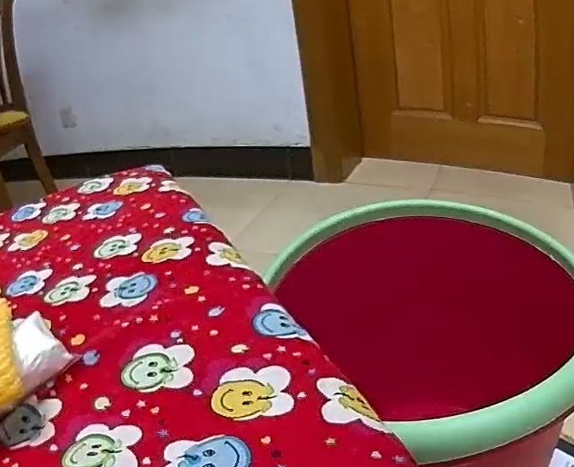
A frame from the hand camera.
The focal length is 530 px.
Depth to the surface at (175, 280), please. Looks like 0.33 m.
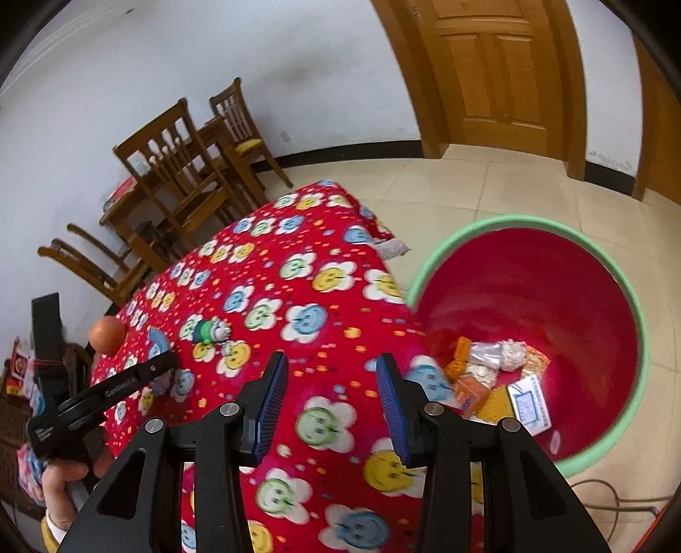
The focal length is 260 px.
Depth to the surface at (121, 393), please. Looks like 0.13 m.
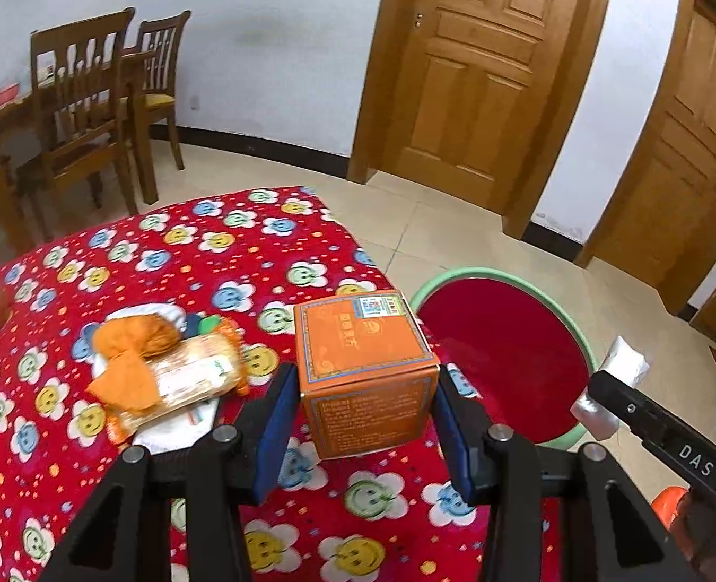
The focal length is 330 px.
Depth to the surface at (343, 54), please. Looks like 1.26 m.
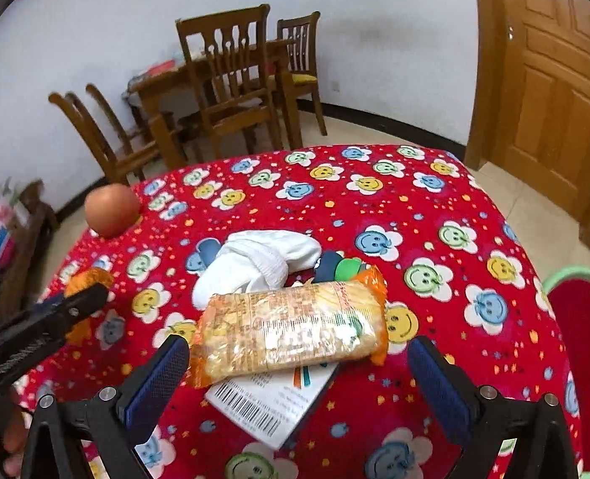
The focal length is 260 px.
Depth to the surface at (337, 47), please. Looks like 1.54 m.
